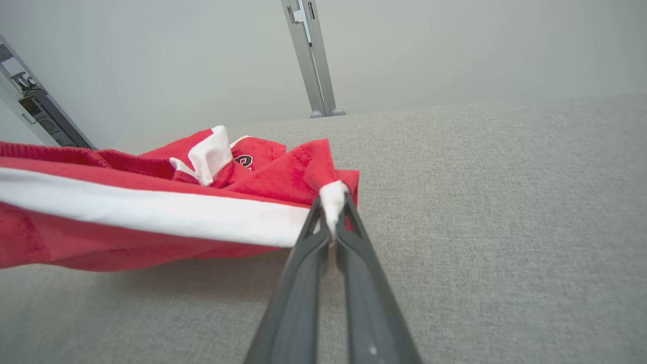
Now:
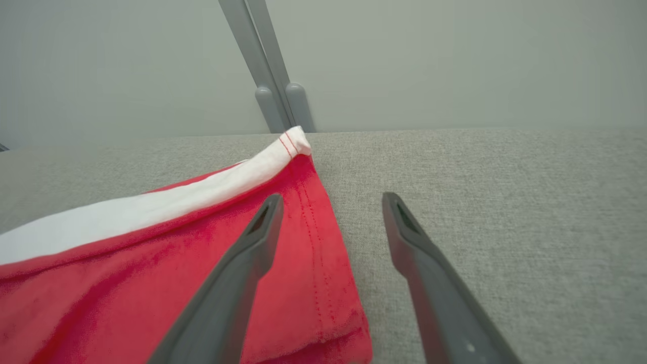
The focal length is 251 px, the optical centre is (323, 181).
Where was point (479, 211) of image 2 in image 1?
[461, 115]
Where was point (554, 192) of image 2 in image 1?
[501, 107]
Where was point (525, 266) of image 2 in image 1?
[481, 126]
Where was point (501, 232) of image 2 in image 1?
[471, 119]
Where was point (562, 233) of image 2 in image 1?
[502, 117]
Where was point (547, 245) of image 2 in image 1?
[493, 120]
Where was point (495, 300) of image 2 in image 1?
[465, 135]
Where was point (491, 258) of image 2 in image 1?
[465, 125]
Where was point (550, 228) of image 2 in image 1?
[496, 116]
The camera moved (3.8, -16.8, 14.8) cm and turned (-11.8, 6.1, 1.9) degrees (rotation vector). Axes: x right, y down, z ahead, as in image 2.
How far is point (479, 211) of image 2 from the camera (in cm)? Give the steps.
In image 1: (461, 115)
Lens distortion: small
Without the rotation = (461, 115) rotated by (11.8, -6.1, -1.9) degrees = (434, 57)
Disparity in y = 57 - 211 = -154 px
Pixels from centre = 57 - 181 = -124 px
Depth = (focal length × move down - pixels from centre × move ahead) / disparity = (251 × (-16.8) - (-124) × 14.8) / (-154) = (-4216.8 - (-1835.2)) / (-154) = -2381.6 / (-154) = 15.5 cm
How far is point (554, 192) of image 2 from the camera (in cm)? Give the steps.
In image 1: (501, 107)
Lens distortion: small
Without the rotation = (501, 107) rotated by (11.8, -6.1, -1.9) degrees = (473, 48)
Disparity in y = 48 - 192 = -144 px
Pixels from centre = 48 - 181 = -133 px
Depth = (focal length × move down - pixels from centre × move ahead) / disparity = (251 × (-16.8) - (-133) × 14.8) / (-144) = (-4216.8 - (-1968.4)) / (-144) = -2248.4 / (-144) = 15.6 cm
